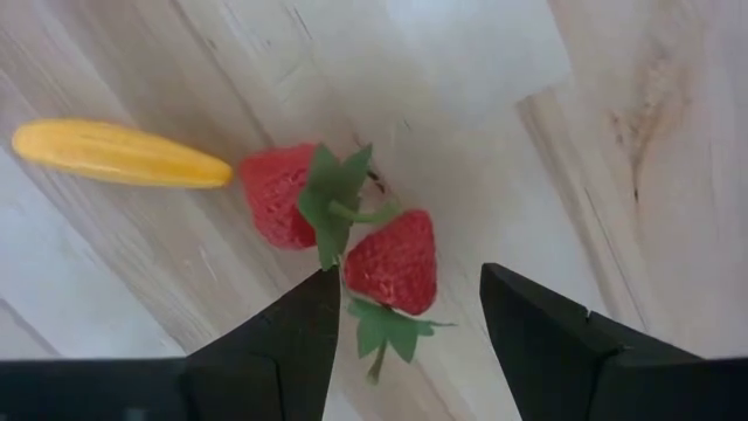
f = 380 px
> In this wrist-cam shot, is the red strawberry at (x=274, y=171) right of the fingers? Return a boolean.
false
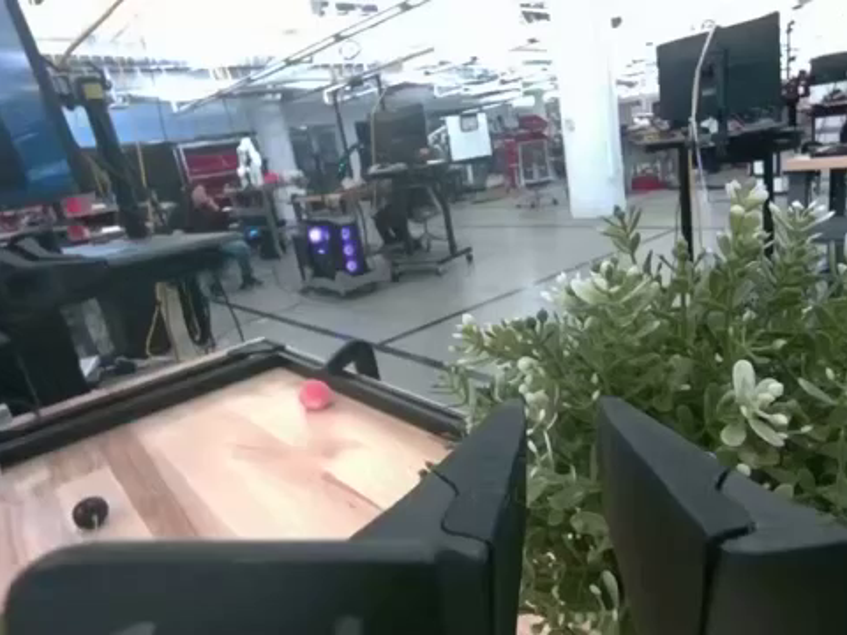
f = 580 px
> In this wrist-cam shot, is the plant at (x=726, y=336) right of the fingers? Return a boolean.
true
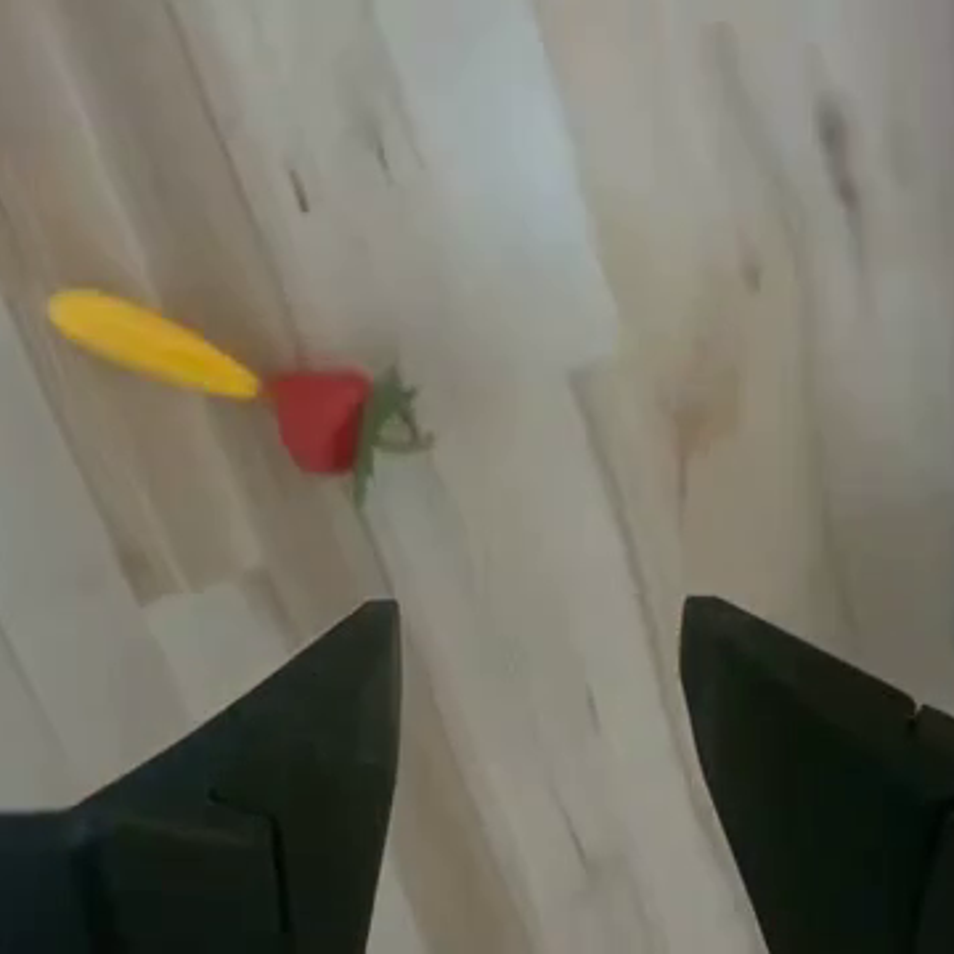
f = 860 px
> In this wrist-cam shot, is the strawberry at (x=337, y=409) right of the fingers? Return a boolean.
false
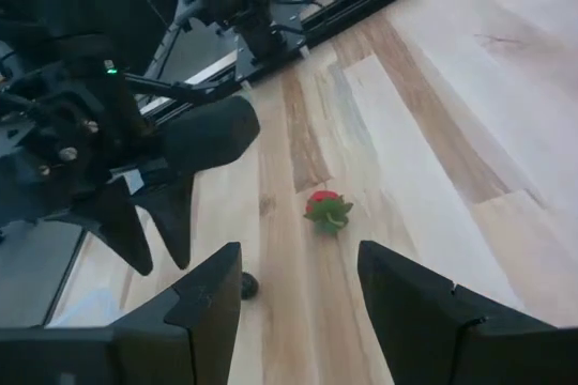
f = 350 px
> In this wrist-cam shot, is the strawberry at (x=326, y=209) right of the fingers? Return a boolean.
true
